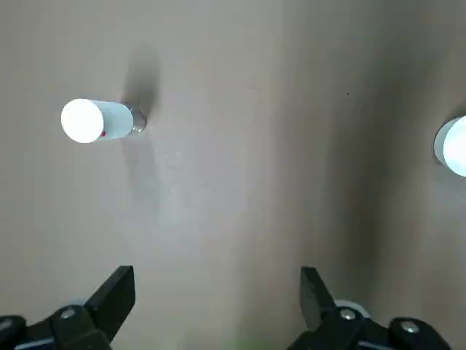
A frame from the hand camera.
what sideways move puts the gripper in line with the spot at (98, 120)?
Answer:
left 7.1 inches
How far is the spot at (98, 120) displaced vertically from the end effector's aim, in the end effector frame?
Answer:
up 4.0 inches
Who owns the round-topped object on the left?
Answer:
I can't tell from the photo who owns it.
Tell me the distance from the camera to the spot at (98, 120).
Answer:
15.0 inches
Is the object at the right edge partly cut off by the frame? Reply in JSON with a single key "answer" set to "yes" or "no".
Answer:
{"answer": "yes"}
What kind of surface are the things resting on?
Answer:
They're on a plain, smooth, greyish-beige surface with soft shadows and reflections.
